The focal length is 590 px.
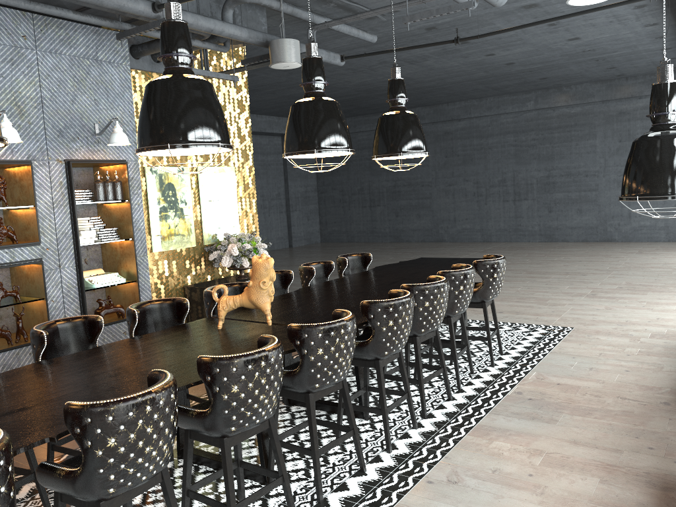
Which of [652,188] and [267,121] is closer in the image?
[652,188]

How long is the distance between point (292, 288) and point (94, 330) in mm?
7539

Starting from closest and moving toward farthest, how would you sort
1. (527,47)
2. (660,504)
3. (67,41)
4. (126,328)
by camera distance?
(660,504) < (67,41) < (126,328) < (527,47)

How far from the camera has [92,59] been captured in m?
6.41

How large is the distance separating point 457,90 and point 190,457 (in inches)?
557

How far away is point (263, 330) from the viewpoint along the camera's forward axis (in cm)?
412

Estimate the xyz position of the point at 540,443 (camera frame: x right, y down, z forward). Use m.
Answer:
(1.43, 1.39, 4.14)

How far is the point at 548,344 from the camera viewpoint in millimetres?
6576

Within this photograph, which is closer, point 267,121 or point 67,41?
point 67,41

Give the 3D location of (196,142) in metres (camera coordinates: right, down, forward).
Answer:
(-0.85, -0.63, 3.51)

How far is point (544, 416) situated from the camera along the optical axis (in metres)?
4.61

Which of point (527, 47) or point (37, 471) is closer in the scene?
point (37, 471)

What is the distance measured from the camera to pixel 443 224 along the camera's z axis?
18.8 meters

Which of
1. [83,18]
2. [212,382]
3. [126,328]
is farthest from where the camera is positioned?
[126,328]

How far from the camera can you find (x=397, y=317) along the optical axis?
406cm

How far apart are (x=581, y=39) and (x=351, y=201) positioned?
10945 millimetres

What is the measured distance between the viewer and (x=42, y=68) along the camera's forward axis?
19.5ft

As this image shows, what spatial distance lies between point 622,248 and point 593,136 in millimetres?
3375

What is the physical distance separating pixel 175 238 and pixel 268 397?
16.6ft

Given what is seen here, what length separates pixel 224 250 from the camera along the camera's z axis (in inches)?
311

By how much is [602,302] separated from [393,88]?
483cm

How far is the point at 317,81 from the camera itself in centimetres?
479

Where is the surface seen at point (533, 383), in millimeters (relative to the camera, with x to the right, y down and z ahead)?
(1785, 1247, 5355)
